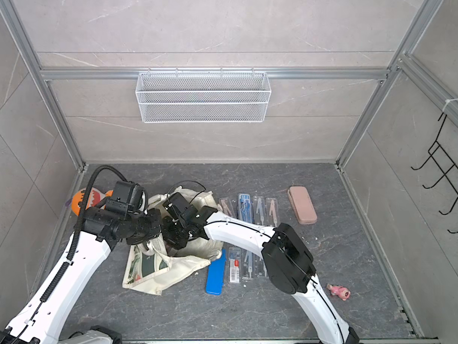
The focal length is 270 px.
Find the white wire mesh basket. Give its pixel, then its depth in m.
(156, 103), 1.008 m
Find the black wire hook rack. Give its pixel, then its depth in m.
(437, 153), 0.782 m
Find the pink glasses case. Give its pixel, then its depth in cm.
(305, 212), 104.4 cm
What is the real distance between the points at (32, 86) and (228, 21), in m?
0.679
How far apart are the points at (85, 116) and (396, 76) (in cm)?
113.1
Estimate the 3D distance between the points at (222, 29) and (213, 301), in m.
0.836
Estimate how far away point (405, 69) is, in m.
0.856
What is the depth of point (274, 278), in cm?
58.8
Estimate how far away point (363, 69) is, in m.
0.937
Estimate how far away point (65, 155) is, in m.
1.172
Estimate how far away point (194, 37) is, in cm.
85.3
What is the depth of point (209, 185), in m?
1.153
